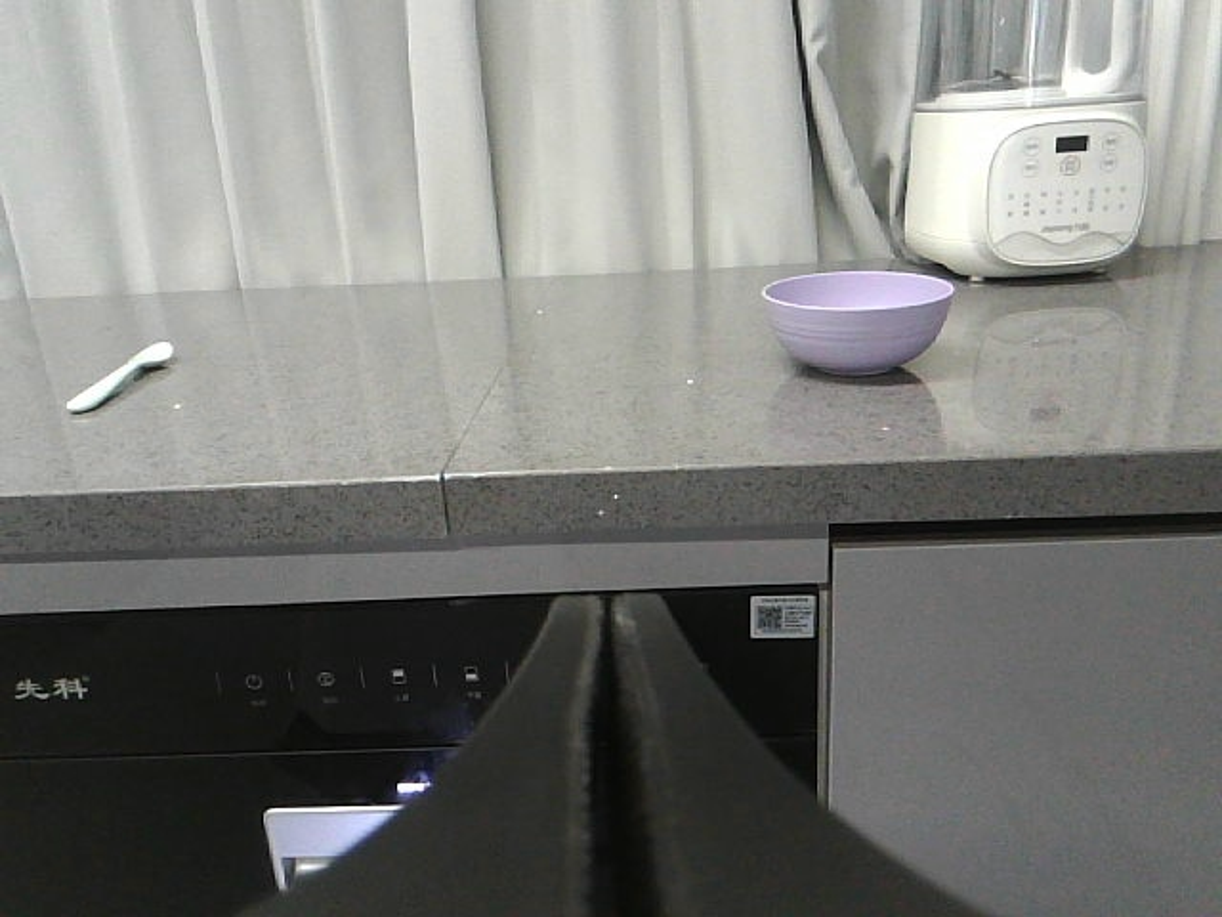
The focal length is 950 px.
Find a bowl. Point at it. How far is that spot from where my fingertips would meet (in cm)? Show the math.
Where the fingertips would meet: at (611, 667), depth: about 12.0 cm
Bowl: at (850, 323), depth: about 64.2 cm
Ahead = object depth - fingertip depth = 64.2 - 12.0 = 52.2 cm
Right of the fingertips: about 16.0 cm
Down from the fingertips: about -10.0 cm
Total distance = sqrt(ahead^2 + right^2 + down^2) = sqrt(52.2^2 + 16.0^2 + (-10.0)^2) = 55.5 cm
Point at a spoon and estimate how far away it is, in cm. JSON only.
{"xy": [155, 354], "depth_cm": 83.6}
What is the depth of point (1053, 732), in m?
0.614
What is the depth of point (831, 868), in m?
0.065
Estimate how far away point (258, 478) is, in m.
0.574
